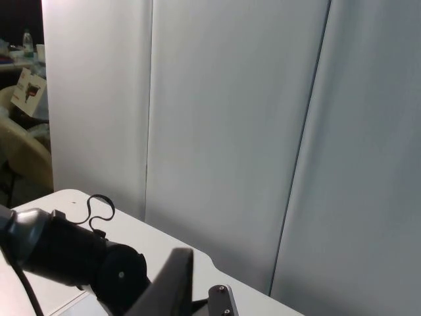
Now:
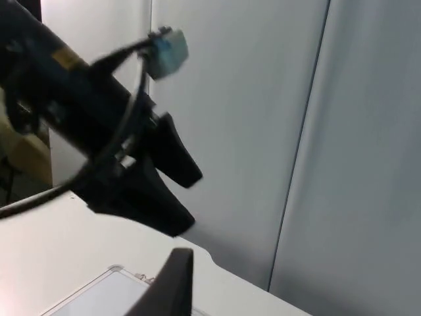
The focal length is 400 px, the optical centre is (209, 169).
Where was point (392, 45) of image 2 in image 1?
[392, 50]
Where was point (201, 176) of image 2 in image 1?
moved
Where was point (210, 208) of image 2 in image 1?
[210, 212]
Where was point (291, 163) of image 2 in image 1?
[291, 168]
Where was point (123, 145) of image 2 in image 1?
moved
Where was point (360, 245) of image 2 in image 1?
[361, 249]
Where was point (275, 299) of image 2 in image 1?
[277, 304]
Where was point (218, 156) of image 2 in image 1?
[218, 160]
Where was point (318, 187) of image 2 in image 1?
[318, 191]
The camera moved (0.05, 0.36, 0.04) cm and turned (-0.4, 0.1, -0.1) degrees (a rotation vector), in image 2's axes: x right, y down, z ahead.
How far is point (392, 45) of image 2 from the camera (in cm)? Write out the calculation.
Same point in image 1: (392, 50)
Lens distortion: small
Corrected for the turn = (392, 50) rotated by (0.4, -0.1, 0.1) degrees = (392, 47)
Shift in y = 47 - 45 = 2 px, too small to triangulate
Depth ~ 60.8 cm
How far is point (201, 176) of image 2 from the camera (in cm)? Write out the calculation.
Same point in image 1: it moved, so can't triangulate
Depth ~ 38.1 cm
